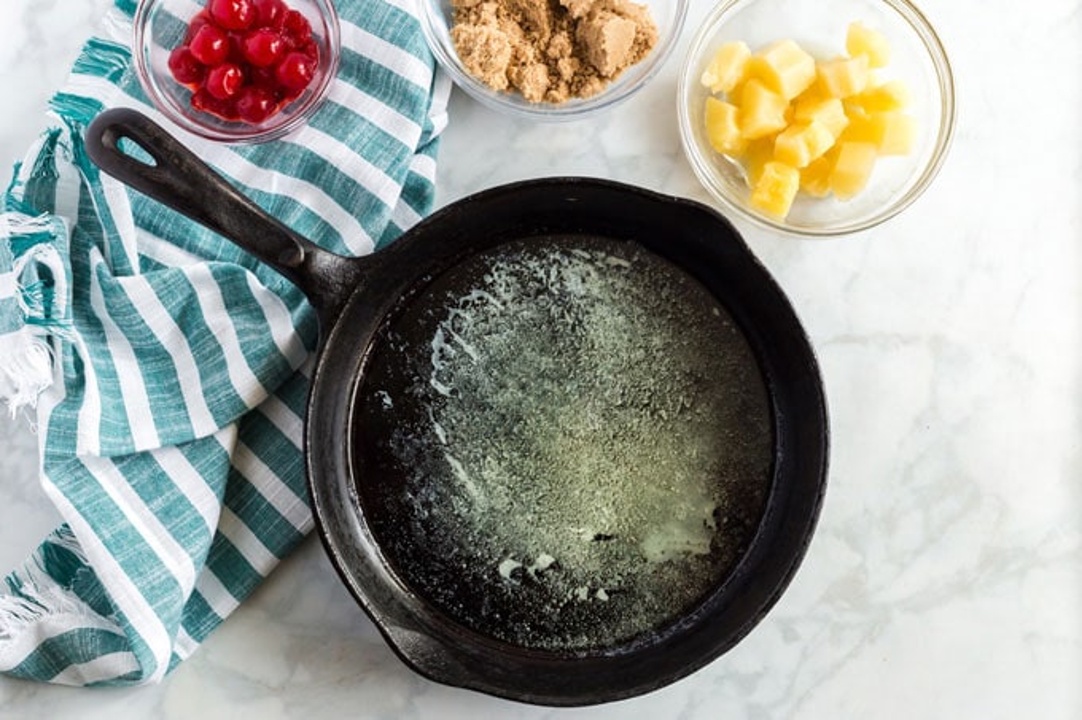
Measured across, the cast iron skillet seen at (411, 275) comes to 25.6cm.
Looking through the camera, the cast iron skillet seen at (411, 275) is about 81.5cm away.
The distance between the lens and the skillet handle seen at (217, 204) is 74.4cm.
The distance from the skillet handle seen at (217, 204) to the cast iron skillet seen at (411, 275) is 11.5cm.
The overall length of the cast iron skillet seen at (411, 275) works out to 41.7cm.
